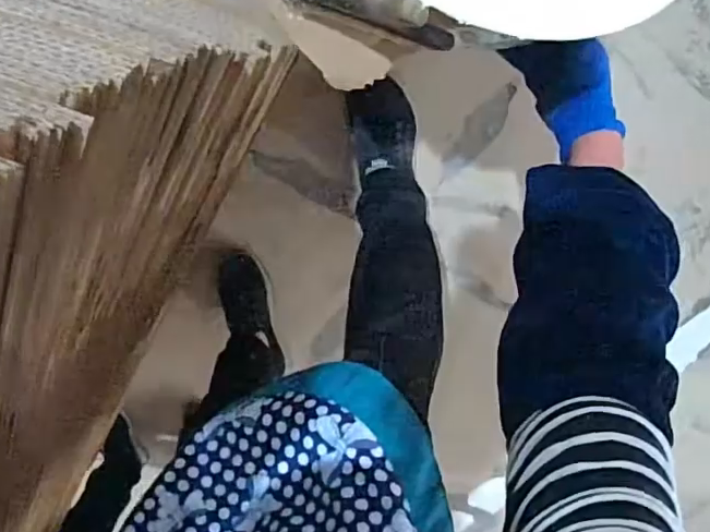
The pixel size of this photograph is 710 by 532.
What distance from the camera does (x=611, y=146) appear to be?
50.0cm

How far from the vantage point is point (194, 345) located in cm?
104.8

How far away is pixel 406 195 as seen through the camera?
845 mm

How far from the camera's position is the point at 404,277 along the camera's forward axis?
2.459ft

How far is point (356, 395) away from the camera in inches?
23.93

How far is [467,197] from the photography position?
99.5 cm

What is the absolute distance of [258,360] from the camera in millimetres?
1084
